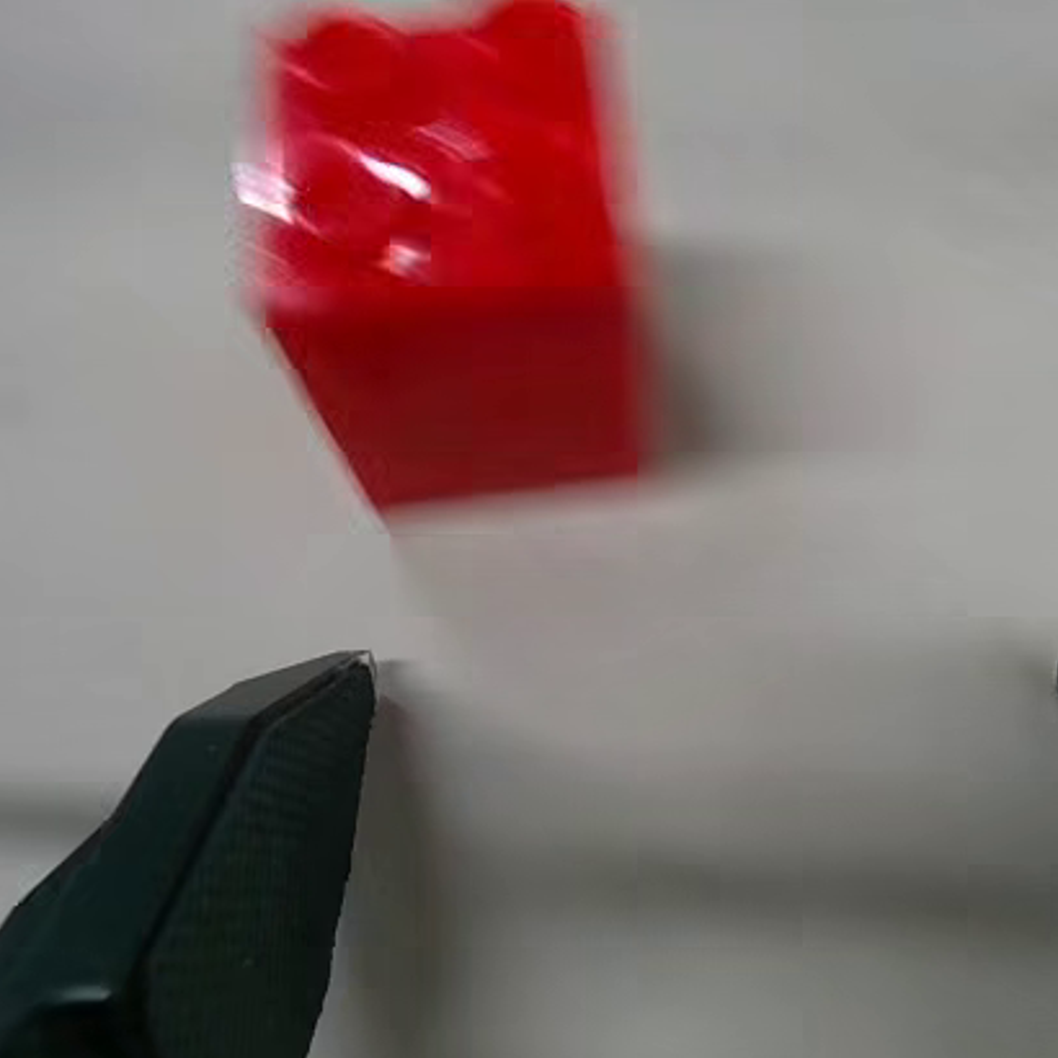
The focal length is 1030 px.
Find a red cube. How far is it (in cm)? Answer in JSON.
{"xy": [439, 285], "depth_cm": 8.2}
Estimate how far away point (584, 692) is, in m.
0.102
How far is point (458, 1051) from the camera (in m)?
0.089
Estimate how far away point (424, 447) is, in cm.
10.0
